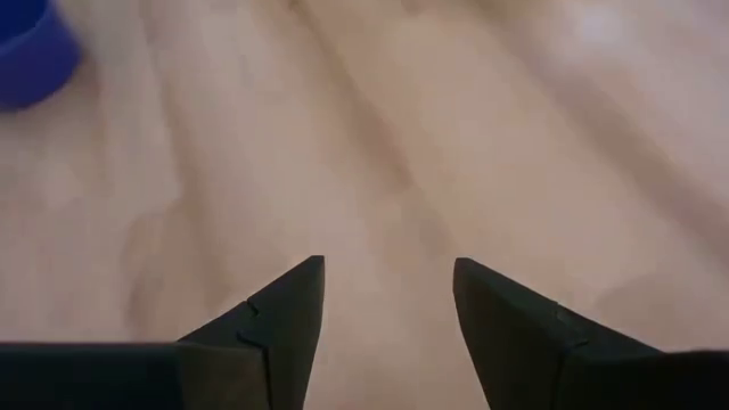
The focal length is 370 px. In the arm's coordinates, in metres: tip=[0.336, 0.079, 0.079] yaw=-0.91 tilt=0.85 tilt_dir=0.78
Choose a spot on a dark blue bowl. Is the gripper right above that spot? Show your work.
Dark blue bowl: pixel (39, 44)
Going straight down, the gripper lands at: (407, 327)
Gap right in the picture ≈ -0.270 m
Gap up in the picture ≈ 0.208 m
Picture right, in the arm's axes = (cos(yaw), sin(yaw)) = (cos(-0.91), sin(-0.91)) = (0.614, -0.790)
Picture up, in the arm's axes = (-sin(yaw), cos(yaw)) = (0.790, 0.614)
Move = gap right * picture right + gap up * picture up = -0.270 * (0.614, -0.790) + 0.208 * (0.790, 0.614) = (-0.001, 0.341) m
Goal = tip + move = (0.336, 0.079) + (-0.001, 0.341) = (0.335, 0.420) m
Length of the move = sqrt((-0.001)^2 + 0.341^2) = 0.341 m
Lined up (within 0.02 m)? 0.341 >= 0.02, so no
